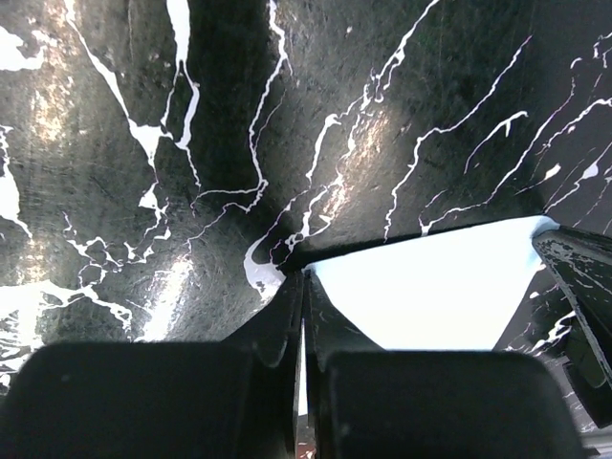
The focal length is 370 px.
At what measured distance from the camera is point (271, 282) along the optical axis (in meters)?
0.148

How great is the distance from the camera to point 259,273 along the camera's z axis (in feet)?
0.469

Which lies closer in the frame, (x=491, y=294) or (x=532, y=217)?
(x=532, y=217)

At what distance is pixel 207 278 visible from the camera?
0.138m

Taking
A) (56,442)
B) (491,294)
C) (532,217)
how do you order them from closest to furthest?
1. (56,442)
2. (532,217)
3. (491,294)

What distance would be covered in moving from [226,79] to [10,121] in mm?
53

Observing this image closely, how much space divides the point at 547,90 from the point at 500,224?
2.28 inches

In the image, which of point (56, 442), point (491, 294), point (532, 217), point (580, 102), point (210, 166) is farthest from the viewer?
point (491, 294)

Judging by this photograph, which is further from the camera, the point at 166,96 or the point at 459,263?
the point at 459,263

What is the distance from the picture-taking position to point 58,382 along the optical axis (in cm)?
3.2

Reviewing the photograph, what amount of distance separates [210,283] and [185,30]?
0.085 m

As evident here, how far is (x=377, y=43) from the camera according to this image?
0.326ft

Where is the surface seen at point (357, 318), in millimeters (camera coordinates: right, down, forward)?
(24, 42, 181)

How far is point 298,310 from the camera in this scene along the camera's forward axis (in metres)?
0.104

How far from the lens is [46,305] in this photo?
0.416 ft

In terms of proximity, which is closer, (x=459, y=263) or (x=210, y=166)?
(x=210, y=166)

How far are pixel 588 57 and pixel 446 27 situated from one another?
5.6cm

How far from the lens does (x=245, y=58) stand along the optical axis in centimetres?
9.4

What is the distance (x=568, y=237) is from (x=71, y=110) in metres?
0.180

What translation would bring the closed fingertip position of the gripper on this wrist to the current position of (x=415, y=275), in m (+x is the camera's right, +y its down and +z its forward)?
(0.051, 0.000, 0.020)

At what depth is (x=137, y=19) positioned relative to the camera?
3.25 inches

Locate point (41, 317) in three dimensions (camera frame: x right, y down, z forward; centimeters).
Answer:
(-9.3, 3.0, 12.9)

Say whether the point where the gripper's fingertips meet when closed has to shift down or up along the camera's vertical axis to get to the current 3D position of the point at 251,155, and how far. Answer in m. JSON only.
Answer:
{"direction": "up", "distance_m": 0.042}

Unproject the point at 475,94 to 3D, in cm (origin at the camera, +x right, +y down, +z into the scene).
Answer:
(5.3, -4.4, 11.7)

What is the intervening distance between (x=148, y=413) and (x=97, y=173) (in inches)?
3.56

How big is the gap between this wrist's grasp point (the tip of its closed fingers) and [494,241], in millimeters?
90

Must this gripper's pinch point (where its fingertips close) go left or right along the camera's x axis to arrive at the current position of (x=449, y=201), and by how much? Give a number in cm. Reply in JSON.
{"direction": "right", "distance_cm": 5.7}
